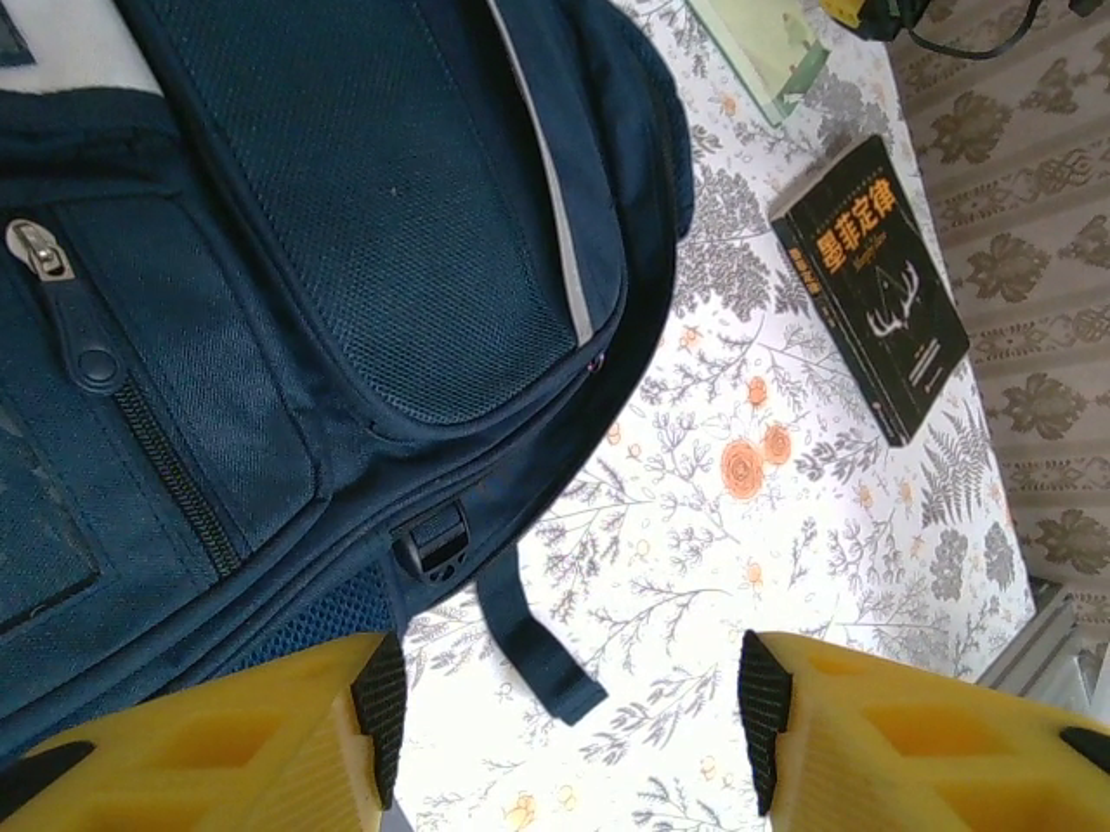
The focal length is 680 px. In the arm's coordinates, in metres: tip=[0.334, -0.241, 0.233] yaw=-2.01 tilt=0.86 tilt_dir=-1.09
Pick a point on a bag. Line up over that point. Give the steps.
Bag: at (337, 290)
Going straight down, the gripper lands at: (311, 608)
Error right in the image ~ -0.004 m
Error up in the image ~ 0.094 m
Image right, in the arm's axes = (cos(yaw), sin(yaw)) = (cos(-2.01), sin(-2.01)) = (-0.425, -0.905)
Image up, in the arm's axes = (-sin(yaw), cos(yaw)) = (0.905, -0.425)
Move = error right * image right + error up * image up = -0.004 * (-0.425, -0.905) + 0.094 * (0.905, -0.425) = (0.087, -0.036) m
Goal = tip + move = (0.334, -0.241) + (0.087, -0.036) = (0.421, -0.277) m
Distance to move = sqrt(0.087**2 + (-0.036)**2) = 0.094 m
Lined up already (within 0.02 m)? 0.094 >= 0.02, so no
